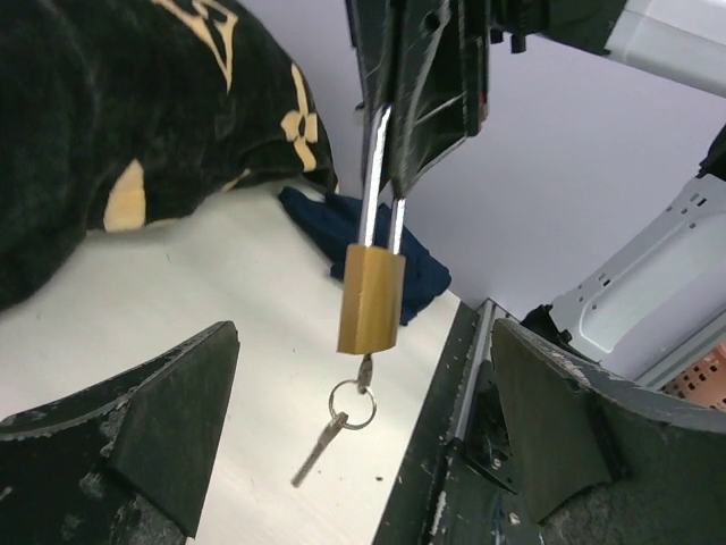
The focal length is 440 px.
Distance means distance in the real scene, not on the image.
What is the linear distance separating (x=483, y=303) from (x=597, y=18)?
0.588 meters

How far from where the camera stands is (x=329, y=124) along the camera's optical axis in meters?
0.805

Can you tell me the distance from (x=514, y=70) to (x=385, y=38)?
536 mm

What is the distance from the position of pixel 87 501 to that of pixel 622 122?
74.6cm

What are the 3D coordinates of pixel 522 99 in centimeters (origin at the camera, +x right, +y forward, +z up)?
(23.4, 67.4, 26.4)

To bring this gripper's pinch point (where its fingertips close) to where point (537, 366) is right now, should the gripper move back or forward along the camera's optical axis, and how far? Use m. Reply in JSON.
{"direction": "back", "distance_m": 0.044}

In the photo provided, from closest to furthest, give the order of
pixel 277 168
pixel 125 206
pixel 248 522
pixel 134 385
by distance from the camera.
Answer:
1. pixel 134 385
2. pixel 248 522
3. pixel 125 206
4. pixel 277 168

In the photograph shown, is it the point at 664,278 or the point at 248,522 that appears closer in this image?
the point at 248,522

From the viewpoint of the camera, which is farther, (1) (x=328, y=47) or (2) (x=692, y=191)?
(1) (x=328, y=47)

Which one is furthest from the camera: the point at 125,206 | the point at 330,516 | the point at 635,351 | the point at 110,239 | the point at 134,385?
the point at 635,351

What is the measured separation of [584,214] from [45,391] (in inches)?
28.24

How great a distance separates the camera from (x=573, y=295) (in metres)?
0.459

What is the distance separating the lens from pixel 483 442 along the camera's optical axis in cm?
47.7

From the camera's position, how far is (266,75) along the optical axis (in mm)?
536

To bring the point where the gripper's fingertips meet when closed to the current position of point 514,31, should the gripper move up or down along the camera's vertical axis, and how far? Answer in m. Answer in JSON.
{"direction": "up", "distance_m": 0.172}

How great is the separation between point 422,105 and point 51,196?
0.274 metres

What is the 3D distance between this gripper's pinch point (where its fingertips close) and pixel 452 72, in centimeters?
15.3

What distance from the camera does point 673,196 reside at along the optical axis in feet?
2.140

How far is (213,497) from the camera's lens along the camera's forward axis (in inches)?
11.80

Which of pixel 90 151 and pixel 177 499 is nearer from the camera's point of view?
pixel 177 499

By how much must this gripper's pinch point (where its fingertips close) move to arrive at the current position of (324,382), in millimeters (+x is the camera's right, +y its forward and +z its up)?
(-42, 290, -90)

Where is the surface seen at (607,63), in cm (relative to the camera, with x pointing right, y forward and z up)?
(33.5, 61.7, 29.4)

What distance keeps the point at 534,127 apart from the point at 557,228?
0.552ft

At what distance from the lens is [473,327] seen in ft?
2.435

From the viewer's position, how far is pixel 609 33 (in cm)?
28.5

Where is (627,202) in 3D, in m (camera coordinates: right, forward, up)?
(0.397, 0.676, 0.106)

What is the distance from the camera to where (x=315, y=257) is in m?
0.607
